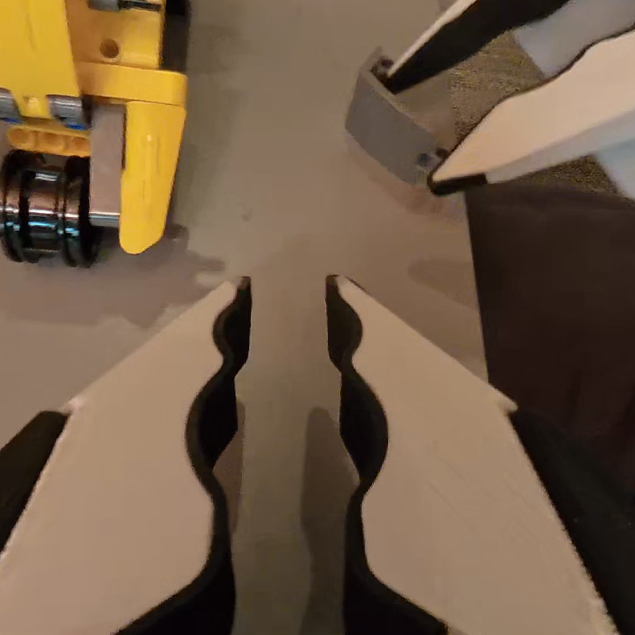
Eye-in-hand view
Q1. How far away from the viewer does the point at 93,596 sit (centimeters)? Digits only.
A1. 6.6

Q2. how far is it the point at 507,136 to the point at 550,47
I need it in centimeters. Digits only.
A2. 6.6

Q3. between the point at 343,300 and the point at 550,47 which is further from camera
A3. point at 550,47

